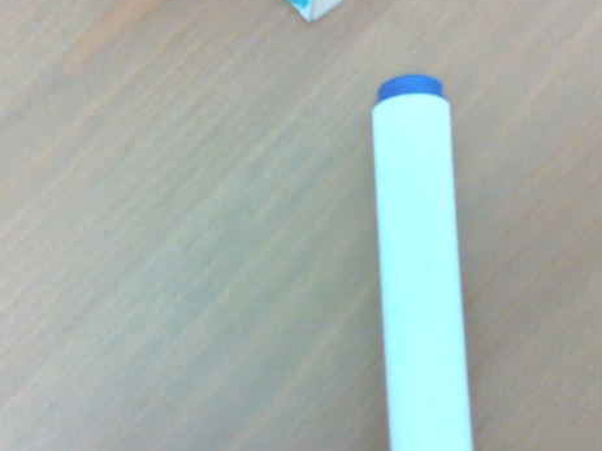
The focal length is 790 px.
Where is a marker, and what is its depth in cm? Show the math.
Location: (431, 434)
Edge pixels: (384, 333), (463, 328)
Apparent size = √((463 − 384)² + (333 − 328)²) = 79 px
Physical size ≈ 1.4 cm
Distance from the camera = focal length × physical size ÷ apparent size = 790 × 1.4 ÷ 79 = 14.0 cm
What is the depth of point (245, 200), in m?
0.163
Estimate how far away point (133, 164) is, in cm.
16.5
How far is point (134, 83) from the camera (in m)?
0.168
